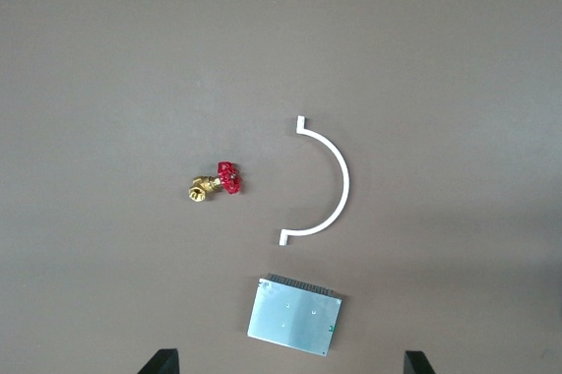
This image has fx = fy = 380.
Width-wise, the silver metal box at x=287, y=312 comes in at 12.9 cm.
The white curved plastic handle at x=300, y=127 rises 2.5 cm from the tabletop.
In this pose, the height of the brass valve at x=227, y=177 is 4.4 cm.
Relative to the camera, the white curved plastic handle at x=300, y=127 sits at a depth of 57.1 cm.
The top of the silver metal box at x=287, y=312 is 3.7 cm above the tabletop.
